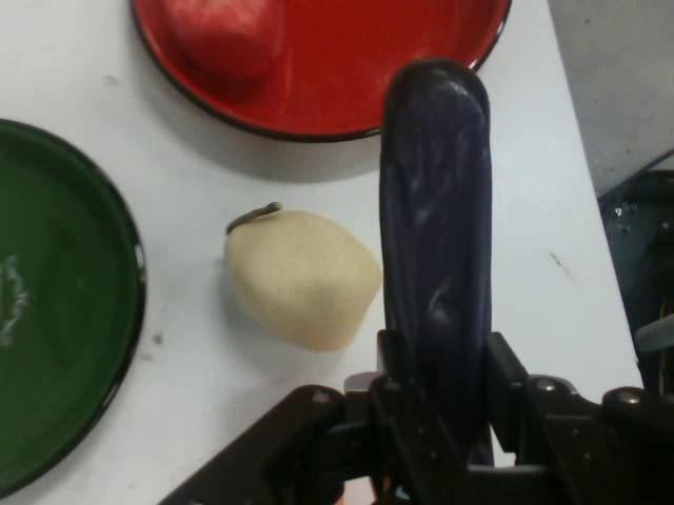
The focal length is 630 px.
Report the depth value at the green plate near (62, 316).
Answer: 0.375 meters, roughly.
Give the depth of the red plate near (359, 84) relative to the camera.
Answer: Roughly 0.412 meters.
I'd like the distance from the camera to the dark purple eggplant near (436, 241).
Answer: Roughly 0.171 meters.
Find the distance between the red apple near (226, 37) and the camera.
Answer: That's 0.370 meters.
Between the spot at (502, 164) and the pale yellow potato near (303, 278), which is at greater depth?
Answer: I'd go with the spot at (502, 164).
